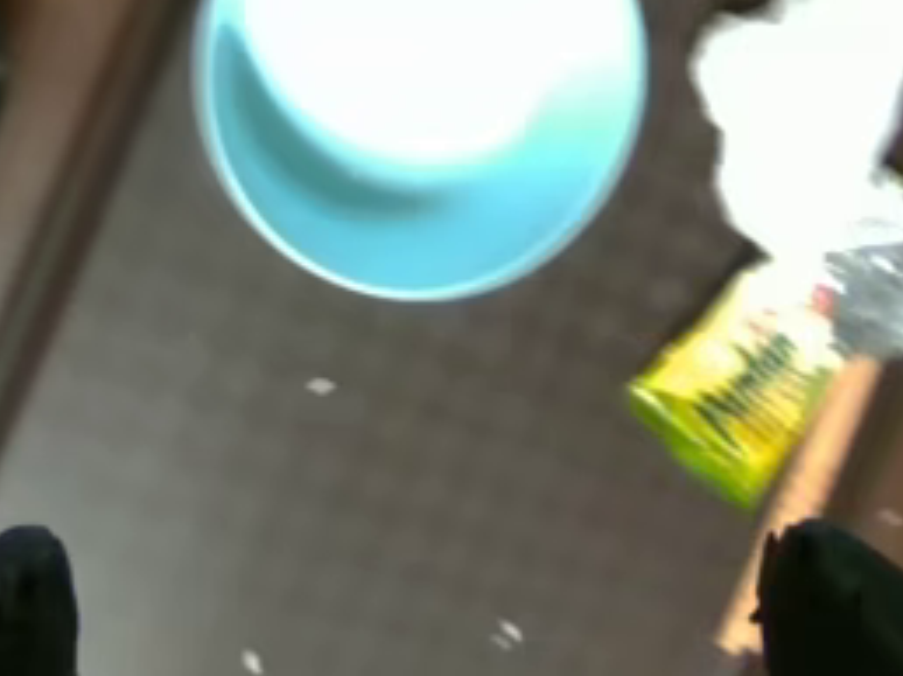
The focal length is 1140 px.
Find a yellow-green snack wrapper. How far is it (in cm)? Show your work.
Position in the image: (729, 394)
Edges: (678, 457), (819, 316)
Size in pixels = sqrt((819 - 678)**2 + (457 - 316)**2) = 199 px
True size ~ 6.8 cm
Distance from the camera = focal length * true size / size in pixels = 1140 * 6.8 / 199 = 39.0 cm
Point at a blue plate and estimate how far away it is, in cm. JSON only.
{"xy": [432, 236], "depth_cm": 32.8}
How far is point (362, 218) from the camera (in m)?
0.33
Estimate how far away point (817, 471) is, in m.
0.41
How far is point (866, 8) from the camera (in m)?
0.37
